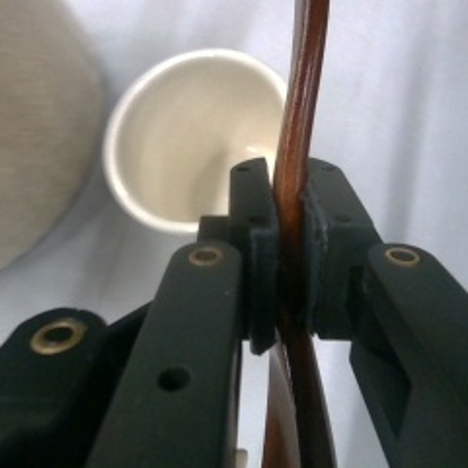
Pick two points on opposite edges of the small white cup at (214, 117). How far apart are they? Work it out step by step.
Real size ≈ 6.2 cm
Edges: (117, 199), (271, 71)
Size in the image = √((271 - 117)² + (199 - 71)²) = 200 px
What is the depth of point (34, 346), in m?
0.063
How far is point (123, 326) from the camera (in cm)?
7.3
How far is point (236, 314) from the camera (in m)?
0.067
